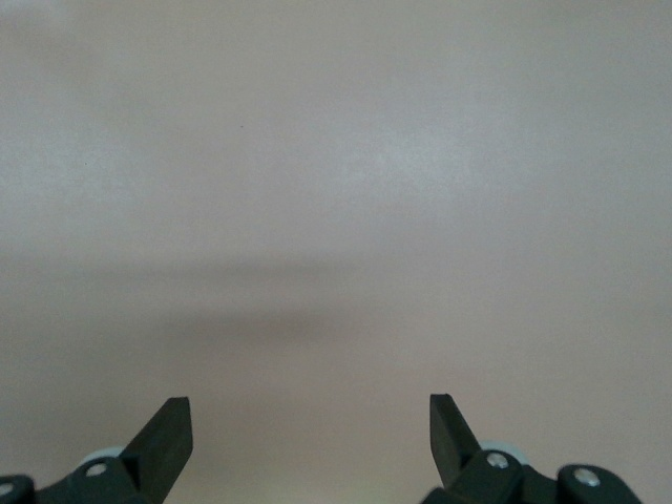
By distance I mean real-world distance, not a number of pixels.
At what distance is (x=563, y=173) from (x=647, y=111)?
14.4cm

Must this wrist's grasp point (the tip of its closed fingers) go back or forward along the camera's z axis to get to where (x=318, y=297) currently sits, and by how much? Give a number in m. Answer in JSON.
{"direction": "forward", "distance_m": 0.467}

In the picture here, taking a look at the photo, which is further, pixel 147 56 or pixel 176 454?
pixel 147 56

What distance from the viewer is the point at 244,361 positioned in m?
0.648

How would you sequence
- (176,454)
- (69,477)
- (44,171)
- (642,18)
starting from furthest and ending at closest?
(44,171) → (642,18) → (176,454) → (69,477)

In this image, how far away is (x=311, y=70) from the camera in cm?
59.2

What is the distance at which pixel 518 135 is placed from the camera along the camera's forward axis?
0.591m

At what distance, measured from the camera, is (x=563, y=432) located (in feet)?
2.108

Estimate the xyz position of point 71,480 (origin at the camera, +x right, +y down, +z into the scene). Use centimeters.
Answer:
(-6.5, 5.6, 9.9)

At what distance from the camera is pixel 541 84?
1.909 ft

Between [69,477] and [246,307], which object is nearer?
[69,477]

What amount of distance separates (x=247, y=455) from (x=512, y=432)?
0.433m

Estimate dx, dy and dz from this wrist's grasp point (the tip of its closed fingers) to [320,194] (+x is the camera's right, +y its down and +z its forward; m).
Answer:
(-0.016, -0.148, 0.449)

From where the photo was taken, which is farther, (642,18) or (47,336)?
(47,336)

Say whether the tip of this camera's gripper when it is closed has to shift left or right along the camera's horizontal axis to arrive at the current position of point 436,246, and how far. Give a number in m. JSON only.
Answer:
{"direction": "right", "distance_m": 0.158}

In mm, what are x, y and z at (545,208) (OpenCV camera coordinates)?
(308, -67, 602)

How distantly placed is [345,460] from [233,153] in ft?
1.706

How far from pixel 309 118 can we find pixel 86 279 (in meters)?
0.434

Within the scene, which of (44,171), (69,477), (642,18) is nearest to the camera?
(69,477)

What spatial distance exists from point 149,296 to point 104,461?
1.882ft

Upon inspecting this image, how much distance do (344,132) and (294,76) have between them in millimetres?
110

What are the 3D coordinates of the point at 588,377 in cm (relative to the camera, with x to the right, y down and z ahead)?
(39.1, 19.4, 63.1)

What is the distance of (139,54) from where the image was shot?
598 millimetres

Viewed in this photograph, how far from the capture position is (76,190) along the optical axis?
62.6cm

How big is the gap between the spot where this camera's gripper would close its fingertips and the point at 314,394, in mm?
515

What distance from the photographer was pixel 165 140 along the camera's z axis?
61.1 centimetres

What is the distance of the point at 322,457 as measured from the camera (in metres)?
0.663
